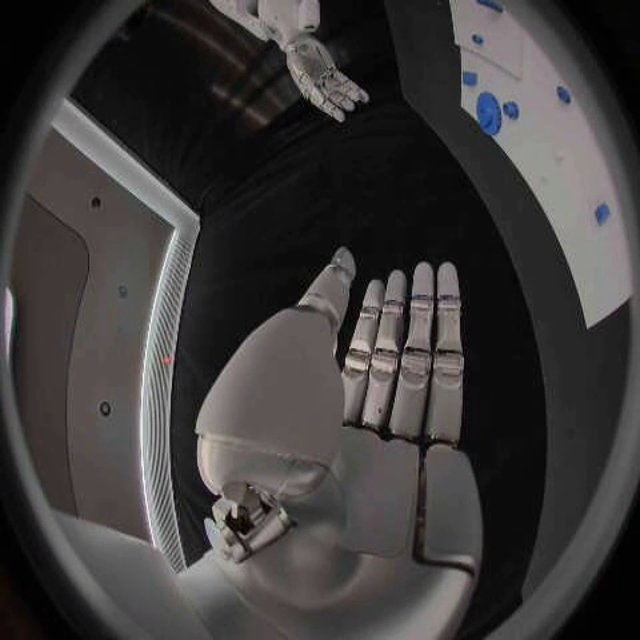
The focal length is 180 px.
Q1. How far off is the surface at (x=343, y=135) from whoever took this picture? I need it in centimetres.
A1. 79.8

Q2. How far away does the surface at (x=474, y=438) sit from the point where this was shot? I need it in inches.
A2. 14.4

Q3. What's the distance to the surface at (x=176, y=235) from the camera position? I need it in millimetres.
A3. 1061

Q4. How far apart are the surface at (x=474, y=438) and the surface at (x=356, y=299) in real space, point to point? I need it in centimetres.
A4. 49.8

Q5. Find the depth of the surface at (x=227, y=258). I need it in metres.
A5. 0.928

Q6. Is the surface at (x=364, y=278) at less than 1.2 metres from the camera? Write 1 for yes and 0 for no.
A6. 1

